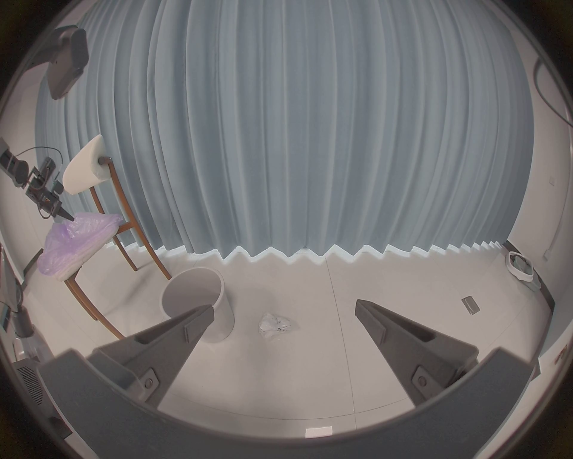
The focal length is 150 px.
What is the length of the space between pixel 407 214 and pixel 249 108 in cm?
92.8

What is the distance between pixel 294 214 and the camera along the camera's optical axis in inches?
29.14

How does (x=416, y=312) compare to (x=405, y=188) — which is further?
(x=405, y=188)

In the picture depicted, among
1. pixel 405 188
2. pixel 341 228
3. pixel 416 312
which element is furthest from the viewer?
pixel 341 228

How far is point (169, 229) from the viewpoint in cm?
82.3

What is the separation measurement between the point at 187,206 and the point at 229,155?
1.141 ft

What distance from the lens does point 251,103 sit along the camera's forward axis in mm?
509

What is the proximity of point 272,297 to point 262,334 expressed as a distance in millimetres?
177

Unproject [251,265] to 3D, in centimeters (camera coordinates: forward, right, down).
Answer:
(84.4, -19.5, 19.2)

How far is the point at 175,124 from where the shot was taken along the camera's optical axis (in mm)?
521

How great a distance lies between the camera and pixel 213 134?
0.591 m

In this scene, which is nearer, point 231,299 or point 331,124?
point 331,124

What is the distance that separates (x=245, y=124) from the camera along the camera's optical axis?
21.11 inches

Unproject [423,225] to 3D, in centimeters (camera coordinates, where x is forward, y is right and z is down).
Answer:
(72.0, 80.7, -3.7)

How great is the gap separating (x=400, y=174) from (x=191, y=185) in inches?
40.60

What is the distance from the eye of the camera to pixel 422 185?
0.608 meters

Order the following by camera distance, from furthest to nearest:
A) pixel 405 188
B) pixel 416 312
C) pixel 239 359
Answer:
pixel 405 188
pixel 416 312
pixel 239 359

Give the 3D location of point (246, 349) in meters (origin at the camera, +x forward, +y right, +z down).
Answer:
(0.479, -0.150, 0.439)

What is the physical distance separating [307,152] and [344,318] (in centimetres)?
72.7

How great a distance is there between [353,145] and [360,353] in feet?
2.741

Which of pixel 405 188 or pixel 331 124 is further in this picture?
pixel 405 188

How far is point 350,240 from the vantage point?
81.2 centimetres

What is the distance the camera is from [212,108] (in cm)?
53.2
